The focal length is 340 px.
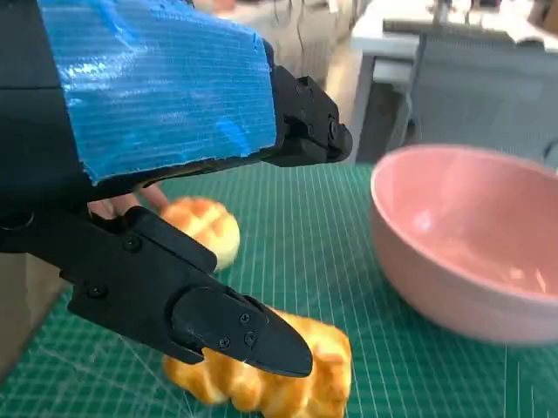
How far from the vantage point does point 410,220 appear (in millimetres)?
340

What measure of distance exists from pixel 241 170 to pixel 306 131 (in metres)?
0.35

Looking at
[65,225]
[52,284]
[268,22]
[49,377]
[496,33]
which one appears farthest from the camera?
[268,22]

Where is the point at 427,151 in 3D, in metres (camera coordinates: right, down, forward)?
(0.144, -0.057, 0.327)

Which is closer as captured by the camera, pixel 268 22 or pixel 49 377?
pixel 49 377

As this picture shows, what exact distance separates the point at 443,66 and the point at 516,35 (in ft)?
1.40

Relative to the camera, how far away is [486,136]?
1056mm

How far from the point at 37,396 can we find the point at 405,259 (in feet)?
0.81

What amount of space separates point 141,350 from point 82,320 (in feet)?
0.19

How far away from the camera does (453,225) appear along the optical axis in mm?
343

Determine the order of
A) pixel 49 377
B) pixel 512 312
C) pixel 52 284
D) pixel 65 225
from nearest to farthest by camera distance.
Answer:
pixel 65 225 → pixel 512 312 → pixel 49 377 → pixel 52 284

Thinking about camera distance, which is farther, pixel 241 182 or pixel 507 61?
pixel 507 61

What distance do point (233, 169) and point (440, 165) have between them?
0.840 feet

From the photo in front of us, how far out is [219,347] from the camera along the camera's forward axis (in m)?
0.09

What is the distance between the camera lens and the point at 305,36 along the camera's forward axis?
2563mm

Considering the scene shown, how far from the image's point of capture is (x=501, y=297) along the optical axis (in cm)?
18.5

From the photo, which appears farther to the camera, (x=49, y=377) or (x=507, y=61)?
(x=507, y=61)

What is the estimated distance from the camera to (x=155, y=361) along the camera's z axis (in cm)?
23.5

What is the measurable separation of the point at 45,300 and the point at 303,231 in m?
0.24

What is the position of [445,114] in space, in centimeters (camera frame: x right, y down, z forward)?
(53.3, -30.9, 108.4)

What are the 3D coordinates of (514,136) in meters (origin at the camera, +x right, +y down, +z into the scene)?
(0.712, -0.225, 1.018)

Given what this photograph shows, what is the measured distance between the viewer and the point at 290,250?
1.111 feet

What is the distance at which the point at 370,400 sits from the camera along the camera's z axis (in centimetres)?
22.3
